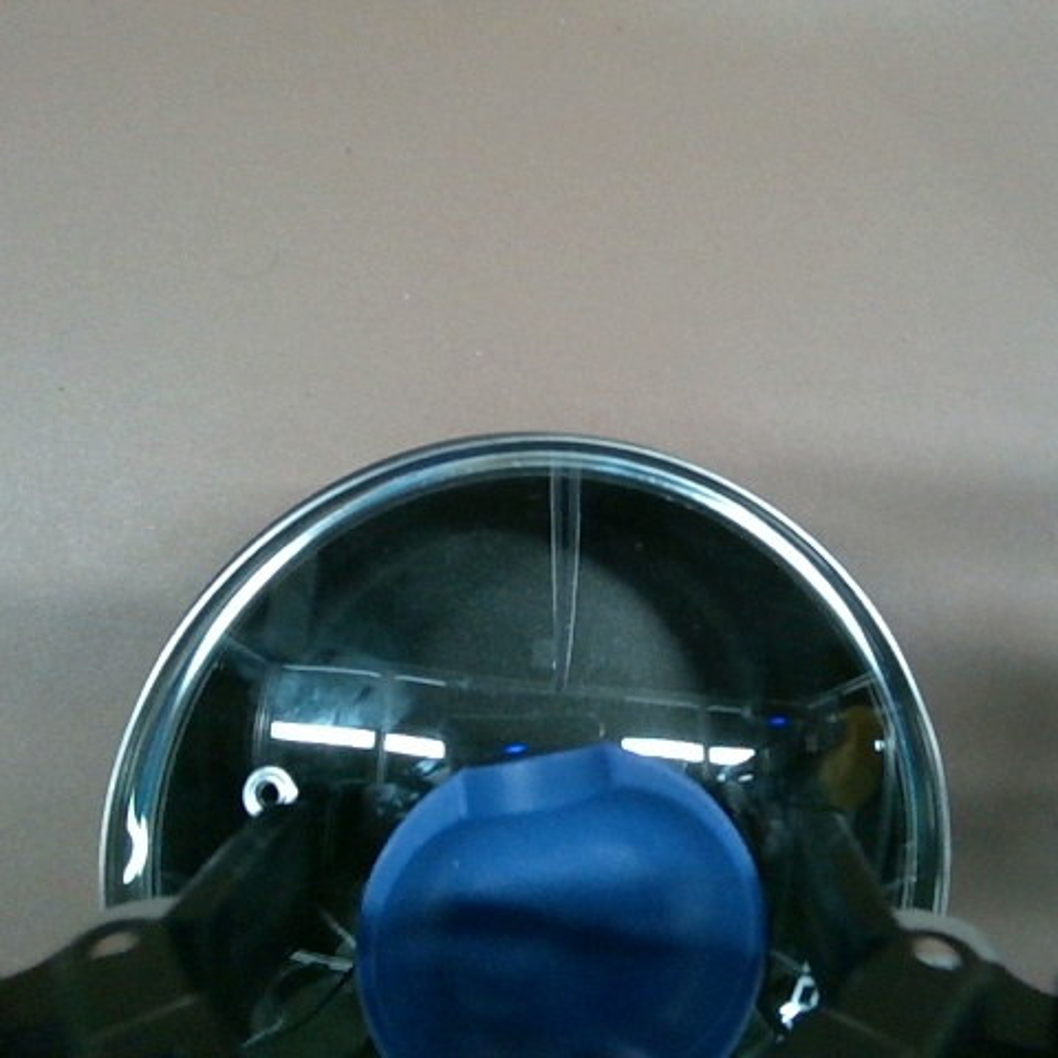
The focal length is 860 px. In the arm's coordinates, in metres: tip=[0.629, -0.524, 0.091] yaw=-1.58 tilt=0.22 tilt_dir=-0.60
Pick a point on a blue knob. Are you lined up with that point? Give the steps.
Blue knob: pixel (554, 909)
Going straight down, the gripper lands at: (552, 861)
Gap right in the picture ≈ -0.002 m
Gap up in the picture ≈ 0.005 m, ignoring height (the point only appears below the landing spot because of the viewpoint)
Picture right, in the arm's axes = (cos(yaw), sin(yaw)) = (cos(-1.58), sin(-1.58)) = (-0.009, -1.000)
Picture up, in the arm's axes = (-sin(yaw), cos(yaw)) = (1.000, -0.009)
Move = gap right · picture right + gap up · picture up = -0.002 · (-0.009, -1.000) + 0.005 · (1.000, -0.009) = (0.005, 0.002) m
Goal = tip + move = (0.629, -0.524) + (0.005, 0.002) = (0.634, -0.522) m
Length of the move = √(0.005² + 0.002²) = 0.005 m
Lined up (within 0.02 m)? 0.005 < 0.02, so yes
